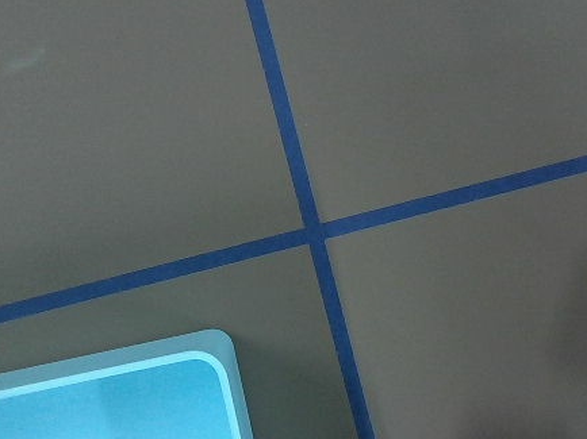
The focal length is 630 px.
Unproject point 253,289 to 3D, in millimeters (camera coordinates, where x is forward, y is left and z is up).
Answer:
(382, 24, -43)

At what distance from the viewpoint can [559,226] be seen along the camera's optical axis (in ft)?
1.252

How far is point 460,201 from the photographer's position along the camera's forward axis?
0.381 meters

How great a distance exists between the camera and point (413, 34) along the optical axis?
37.8 cm

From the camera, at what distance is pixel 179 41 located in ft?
1.239

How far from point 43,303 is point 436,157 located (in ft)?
0.828

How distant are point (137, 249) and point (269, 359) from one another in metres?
0.105

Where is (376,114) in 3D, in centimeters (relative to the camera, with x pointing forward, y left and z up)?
(37.9, -5.0, 6.4)

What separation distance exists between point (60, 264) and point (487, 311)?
0.857 feet

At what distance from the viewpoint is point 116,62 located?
37.8cm

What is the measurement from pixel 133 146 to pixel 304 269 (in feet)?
0.414

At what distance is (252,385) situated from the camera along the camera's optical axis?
383 mm

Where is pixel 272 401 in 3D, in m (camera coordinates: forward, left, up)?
(0.383, 0.013, -0.112)

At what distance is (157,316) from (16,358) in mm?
88

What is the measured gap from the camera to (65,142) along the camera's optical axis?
14.93 inches

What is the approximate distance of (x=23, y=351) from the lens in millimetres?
383

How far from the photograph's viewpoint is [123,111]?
1.243 ft

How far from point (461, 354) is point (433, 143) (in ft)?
0.431
